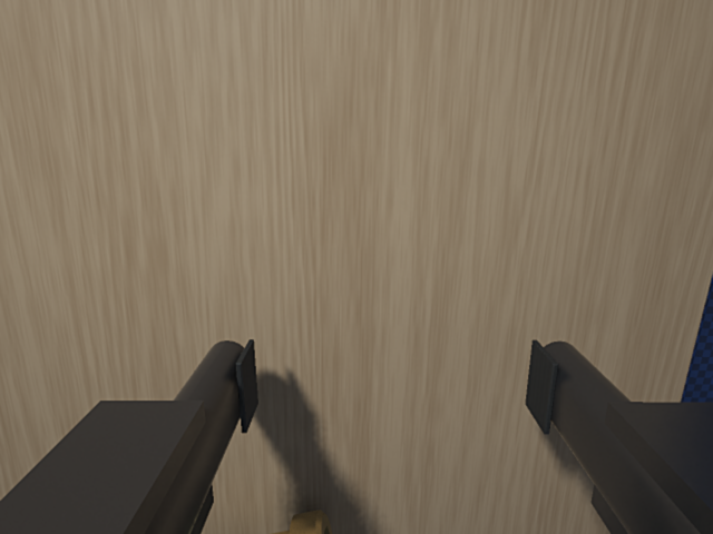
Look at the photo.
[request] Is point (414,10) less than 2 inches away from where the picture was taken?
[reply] No.
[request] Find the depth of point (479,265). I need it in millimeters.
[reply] Maybe 144 millimeters.
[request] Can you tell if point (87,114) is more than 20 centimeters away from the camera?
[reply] No.
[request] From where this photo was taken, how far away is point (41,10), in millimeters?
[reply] I'd say 122 millimeters.
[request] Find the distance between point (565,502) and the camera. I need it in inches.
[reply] I'd say 6.7 inches.
